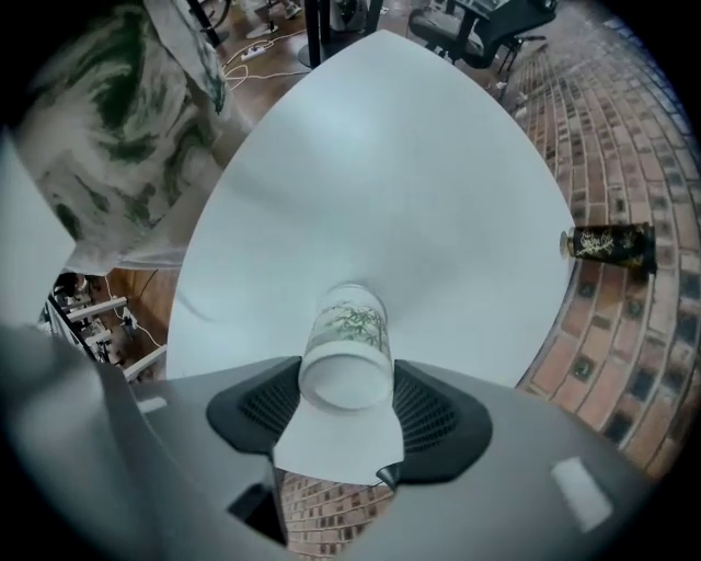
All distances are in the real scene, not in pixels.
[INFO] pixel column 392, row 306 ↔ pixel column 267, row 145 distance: 21 centimeters
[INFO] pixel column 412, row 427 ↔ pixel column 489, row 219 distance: 23 centimeters
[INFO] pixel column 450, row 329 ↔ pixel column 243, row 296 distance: 24 centimeters
